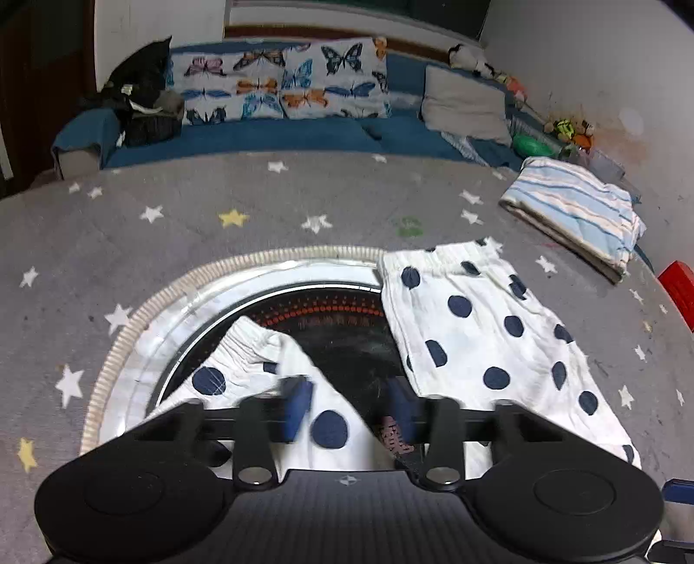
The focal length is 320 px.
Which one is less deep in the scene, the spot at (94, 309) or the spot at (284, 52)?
the spot at (94, 309)
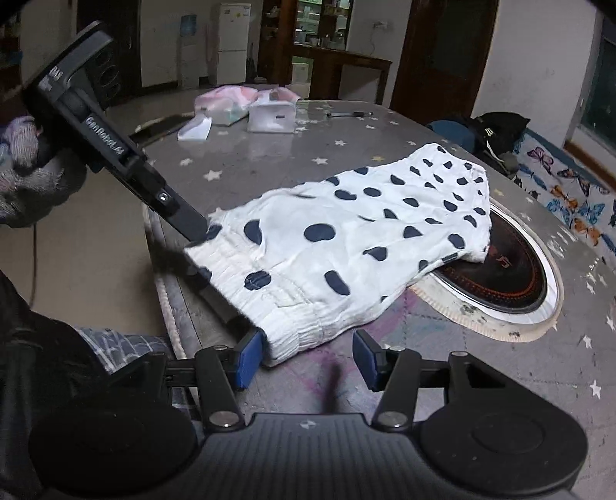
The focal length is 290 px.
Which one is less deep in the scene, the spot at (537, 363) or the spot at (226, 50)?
the spot at (537, 363)
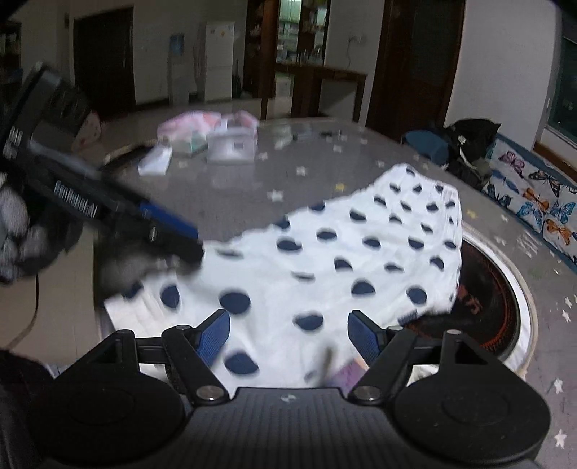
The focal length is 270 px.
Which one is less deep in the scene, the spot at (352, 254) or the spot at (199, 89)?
the spot at (352, 254)
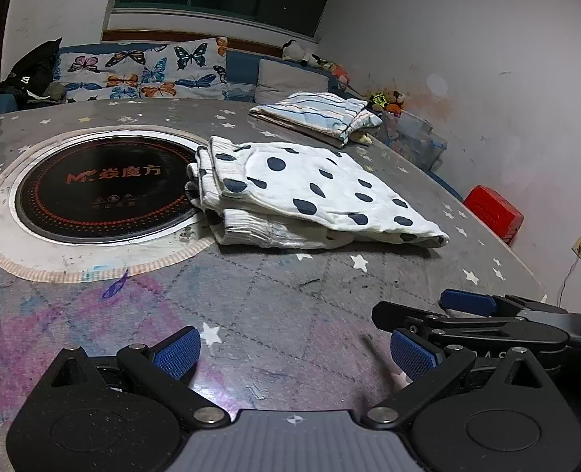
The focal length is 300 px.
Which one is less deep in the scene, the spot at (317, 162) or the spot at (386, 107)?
the spot at (317, 162)
